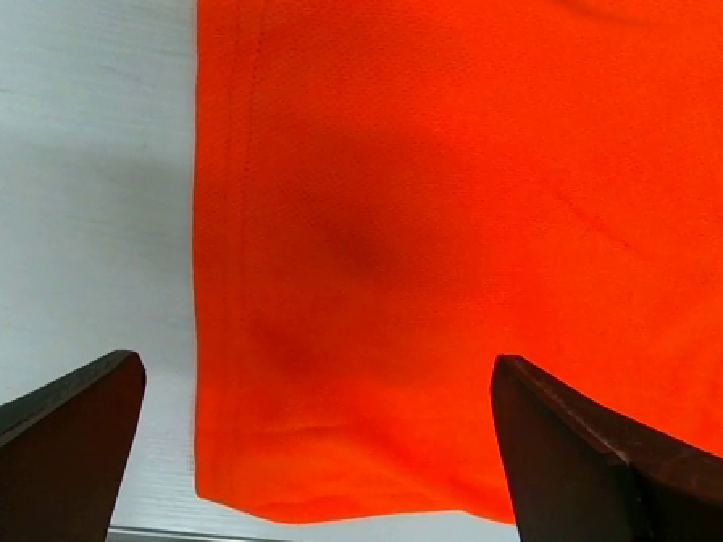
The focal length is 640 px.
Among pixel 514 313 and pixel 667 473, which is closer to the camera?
pixel 667 473

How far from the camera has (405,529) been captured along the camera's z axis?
334 mm

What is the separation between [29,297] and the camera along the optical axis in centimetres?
23.3

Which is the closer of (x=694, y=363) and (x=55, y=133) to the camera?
(x=55, y=133)

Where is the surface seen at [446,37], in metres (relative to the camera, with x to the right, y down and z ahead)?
(0.025, -0.069, 0.191)

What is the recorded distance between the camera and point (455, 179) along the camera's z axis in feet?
0.709

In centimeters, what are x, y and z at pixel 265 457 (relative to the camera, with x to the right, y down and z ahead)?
(-4.3, 8.3, 27.8)

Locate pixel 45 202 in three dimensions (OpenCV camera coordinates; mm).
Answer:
(-108, -23, 212)

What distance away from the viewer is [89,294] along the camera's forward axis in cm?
23.4

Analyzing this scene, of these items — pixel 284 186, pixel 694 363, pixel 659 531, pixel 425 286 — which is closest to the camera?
pixel 659 531

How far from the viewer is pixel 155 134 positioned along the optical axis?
0.203 m

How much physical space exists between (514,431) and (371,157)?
0.362 ft

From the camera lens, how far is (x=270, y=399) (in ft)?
0.857

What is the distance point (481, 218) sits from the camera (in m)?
0.225

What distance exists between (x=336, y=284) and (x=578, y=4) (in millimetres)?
120

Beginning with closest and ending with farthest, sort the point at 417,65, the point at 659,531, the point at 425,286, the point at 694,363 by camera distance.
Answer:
the point at 659,531 < the point at 417,65 < the point at 425,286 < the point at 694,363

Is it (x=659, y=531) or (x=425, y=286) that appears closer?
(x=659, y=531)

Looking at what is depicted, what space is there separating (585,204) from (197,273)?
14.0cm

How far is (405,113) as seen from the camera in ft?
0.668

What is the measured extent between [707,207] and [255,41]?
0.163m

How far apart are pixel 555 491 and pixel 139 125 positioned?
0.163 m

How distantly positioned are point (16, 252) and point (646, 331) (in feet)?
0.785

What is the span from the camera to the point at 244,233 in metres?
0.224
